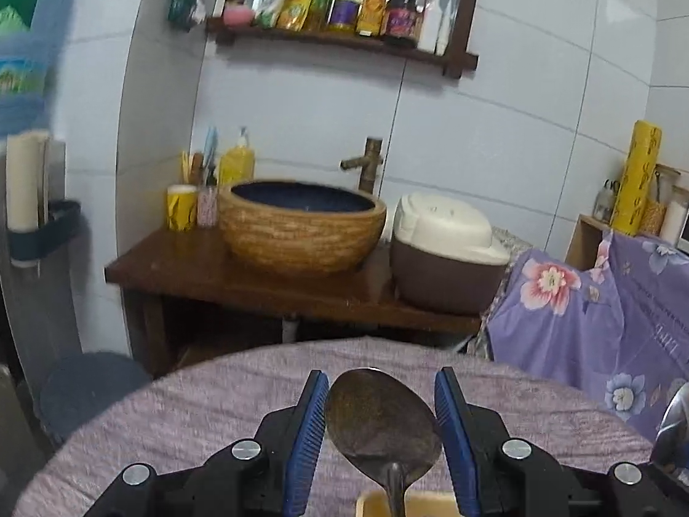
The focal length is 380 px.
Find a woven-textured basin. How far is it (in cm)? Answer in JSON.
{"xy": [280, 226], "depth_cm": 66.0}
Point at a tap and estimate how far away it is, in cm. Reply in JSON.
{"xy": [369, 162], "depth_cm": 94.7}
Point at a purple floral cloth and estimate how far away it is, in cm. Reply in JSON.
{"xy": [646, 326], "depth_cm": 78.6}
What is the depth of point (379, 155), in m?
0.967
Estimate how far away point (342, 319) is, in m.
0.696
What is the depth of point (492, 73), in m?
0.958
